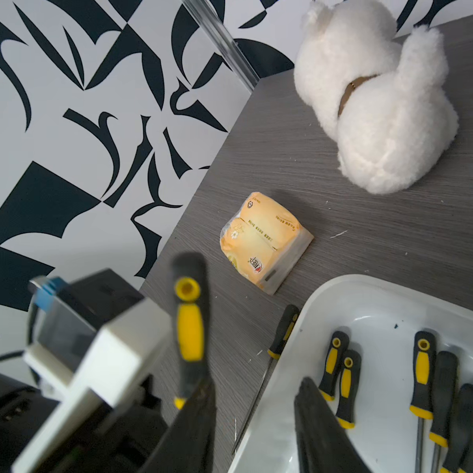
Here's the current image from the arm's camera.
<question>What is the separation between the fingertips and the yellow tissue pack (mm)? Digits only.</question>
<answer>272</answer>
